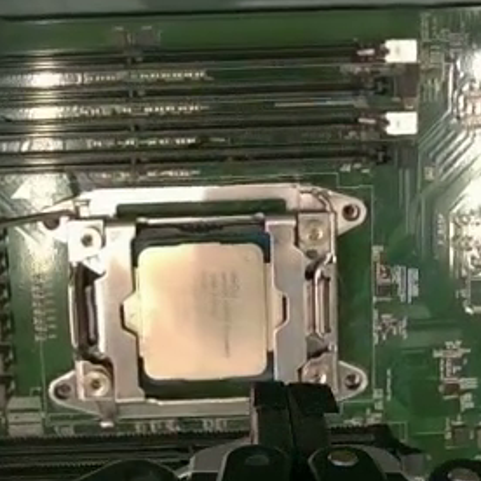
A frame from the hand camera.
Q1. If you stood in front of the camera facing into its lens, which hand would be on the side of the green motherboard @ (473,241): left or right? Format: JSON
A1. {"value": "left"}

Q2. Which half of a non-mirrored copy of this photo contains the part of the green motherboard @ (473,241), left or right? Format: JSON
A2. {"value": "right"}

